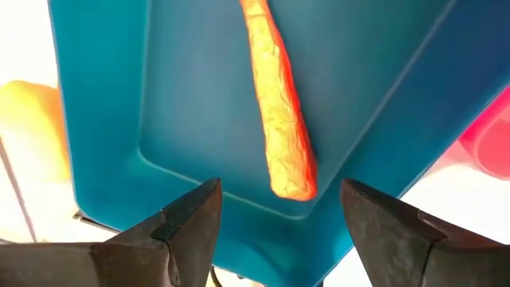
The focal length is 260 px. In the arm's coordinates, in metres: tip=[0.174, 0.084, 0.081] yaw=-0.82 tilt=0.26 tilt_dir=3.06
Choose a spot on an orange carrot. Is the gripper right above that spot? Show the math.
Orange carrot: at (289, 152)
Spot straight below the gripper: (293, 125)
Gap right in the picture ~ -0.002 m
Gap up in the picture ~ -0.018 m
Picture right, in the arm's axes = (cos(yaw), sin(yaw)) = (cos(-0.82), sin(-0.82)) = (0.682, -0.731)
Picture up, in the arm's axes = (-sin(yaw), cos(yaw)) = (0.731, 0.682)
Move = gap right * picture right + gap up * picture up = -0.002 * (0.682, -0.731) + (-0.018) * (0.731, 0.682) = (-0.015, -0.011) m
Target = tip + move = (0.174, 0.084) + (-0.015, -0.011) = (0.159, 0.073) m
Distance to move = sqrt((-0.015)**2 + (-0.011)**2) = 0.019 m
Lined up (within 0.02 m)? 0.019 < 0.02, so yes
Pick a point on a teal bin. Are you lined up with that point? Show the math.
Teal bin: at (401, 60)
Spot straight below the gripper: (293, 125)
Gap right in the picture ~ 0.062 m
Gap up in the picture ~ 0.038 m
Picture right, in the arm's axes = (cos(yaw), sin(yaw)) = (cos(-0.82), sin(-0.82)) = (0.682, -0.731)
Picture up, in the arm's axes = (-sin(yaw), cos(yaw)) = (0.731, 0.682)
Move = gap right * picture right + gap up * picture up = 0.062 * (0.682, -0.731) + 0.038 * (0.731, 0.682) = (0.070, -0.019) m
Target = tip + move = (0.174, 0.084) + (0.070, -0.019) = (0.244, 0.065) m
Distance to move = sqrt(0.070**2 + (-0.019)**2) = 0.073 m
Lined up (within 0.02 m)? 0.073 >= 0.02, so no
